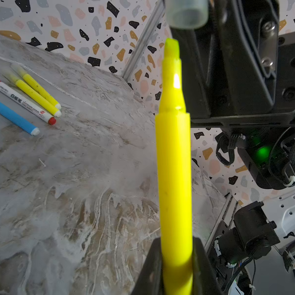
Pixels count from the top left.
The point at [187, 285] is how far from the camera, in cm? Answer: In camera coordinates, the point at [187, 285] has a depth of 7.2 cm.
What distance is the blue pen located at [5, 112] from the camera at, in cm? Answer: From the lens, the blue pen located at [5, 112] is about 34.0 cm away.
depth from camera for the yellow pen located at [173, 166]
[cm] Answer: Looking through the camera, the yellow pen located at [173, 166] is about 6.9 cm away.
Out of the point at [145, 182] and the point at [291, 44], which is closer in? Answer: Of the point at [291, 44] and the point at [145, 182], the one nearer the lens is the point at [291, 44].
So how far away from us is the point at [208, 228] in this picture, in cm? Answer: In camera coordinates, the point at [208, 228] has a depth of 42.1 cm.
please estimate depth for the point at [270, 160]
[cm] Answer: By my estimate, the point at [270, 160] is 18.0 cm from the camera.
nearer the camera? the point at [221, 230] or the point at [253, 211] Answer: Out of the point at [221, 230] and the point at [253, 211], closest to the camera is the point at [253, 211].
